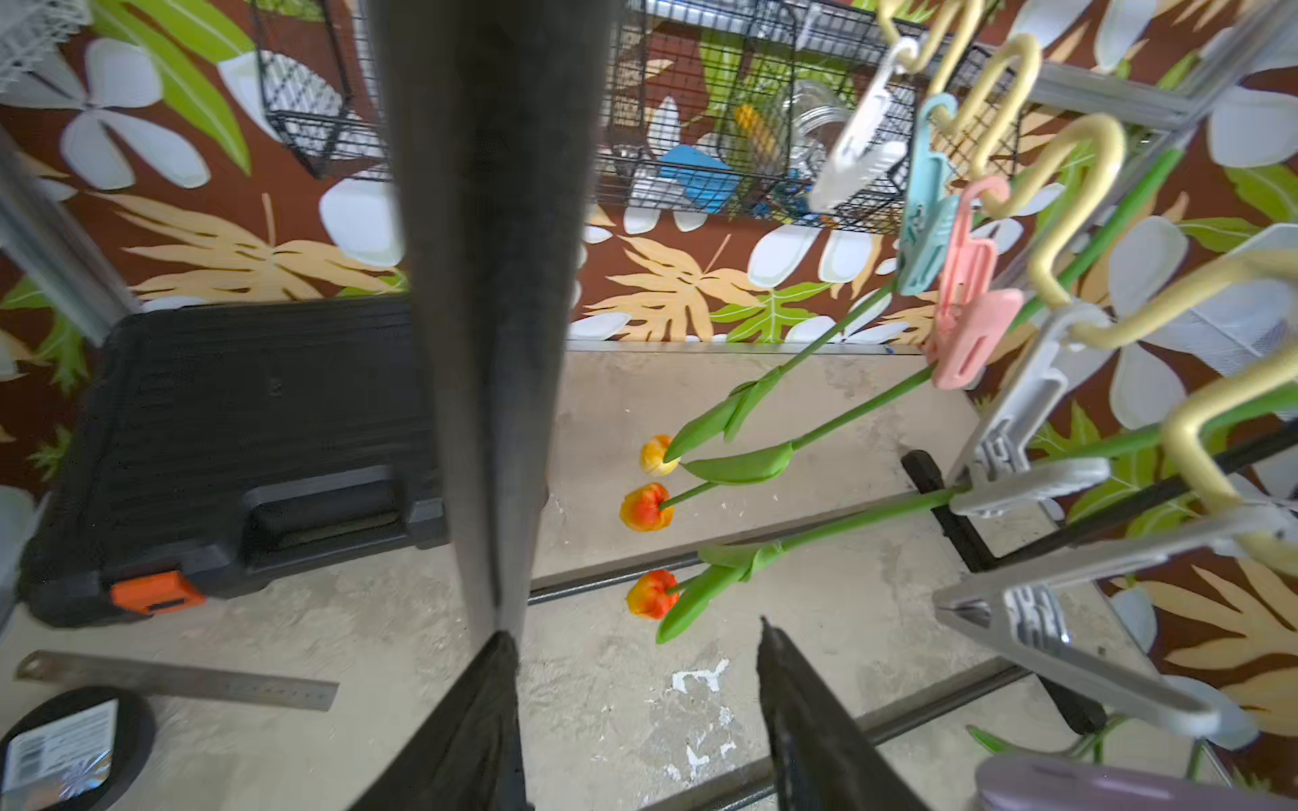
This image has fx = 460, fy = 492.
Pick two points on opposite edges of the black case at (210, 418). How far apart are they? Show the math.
Real span ≈ 27.6 cm
Edge pixels: (193, 307), (239, 594)
Span in pixels = √((239 − 193)² + (594 − 307)²) = 291 px
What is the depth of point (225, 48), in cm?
36.2
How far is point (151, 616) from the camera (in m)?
0.366
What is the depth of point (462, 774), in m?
0.067
